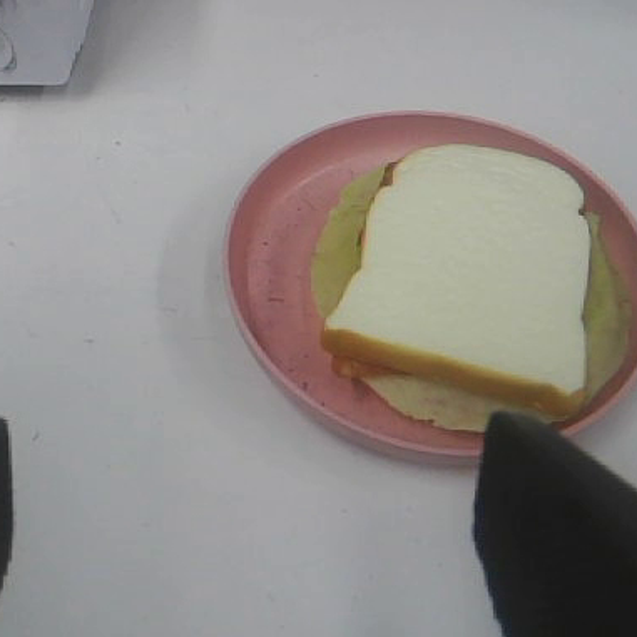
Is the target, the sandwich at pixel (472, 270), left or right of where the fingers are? Looks like right.
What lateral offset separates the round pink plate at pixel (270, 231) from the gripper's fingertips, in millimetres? That's 21 millimetres to the right.
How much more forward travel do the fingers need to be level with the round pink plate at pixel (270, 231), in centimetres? 32.5 centimetres.
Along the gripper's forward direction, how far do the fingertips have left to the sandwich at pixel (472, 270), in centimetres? Still 24.8 centimetres.
